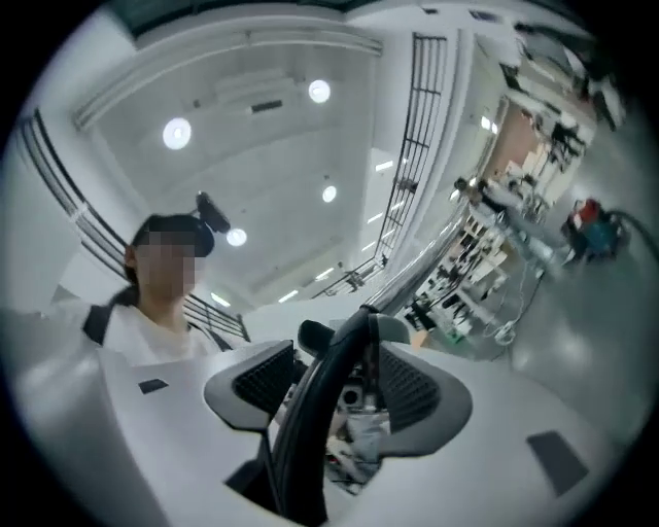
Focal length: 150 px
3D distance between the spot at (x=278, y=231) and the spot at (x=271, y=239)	1.4 feet
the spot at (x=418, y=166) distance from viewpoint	11.5 feet
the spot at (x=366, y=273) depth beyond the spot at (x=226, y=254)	8.9 feet
